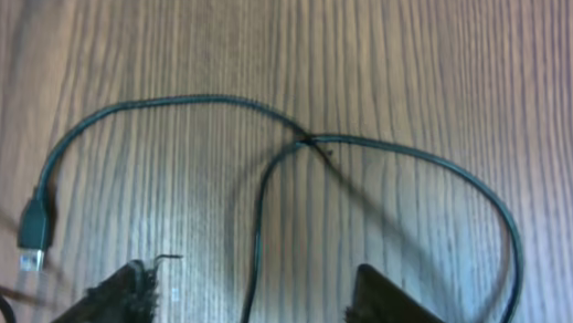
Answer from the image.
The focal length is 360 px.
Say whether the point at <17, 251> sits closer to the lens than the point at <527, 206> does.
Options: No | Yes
Yes
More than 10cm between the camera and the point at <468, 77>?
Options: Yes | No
Yes
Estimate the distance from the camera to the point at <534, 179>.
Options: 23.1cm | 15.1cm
23.1cm
